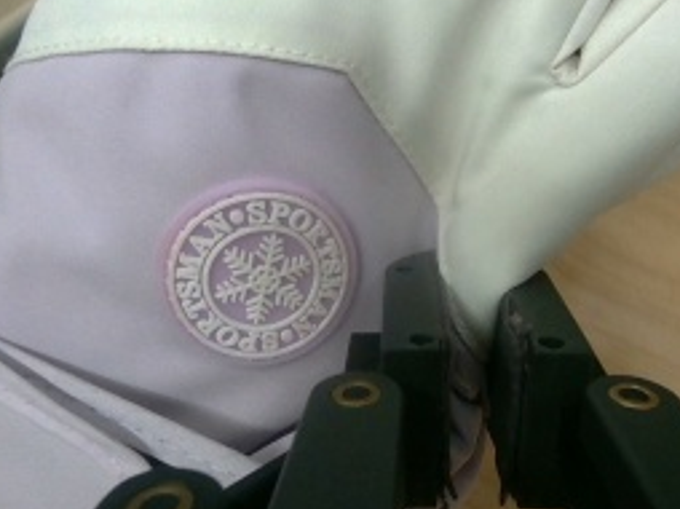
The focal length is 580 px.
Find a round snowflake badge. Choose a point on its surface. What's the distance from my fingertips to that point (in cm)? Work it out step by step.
Where the fingertips would meet: pixel (449, 322), depth ≈ 11.2 cm
Round snowflake badge: pixel (263, 287), depth ≈ 8.9 cm
Forward = object depth - fingertip depth = 8.9 - 11.2 = -2.3 cm
Right of the fingertips ≈ -3.0 cm
Down from the fingertips ≈ -0.7 cm
Distance = sqrt(forward^2 + right^2 + down^2) = sqrt((-2.3)^2 + (-3.0)^2 + (-0.7)^2) = 3.8 cm
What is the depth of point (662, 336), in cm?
19.8
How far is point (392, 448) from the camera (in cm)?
6.3
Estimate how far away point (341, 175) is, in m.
0.088
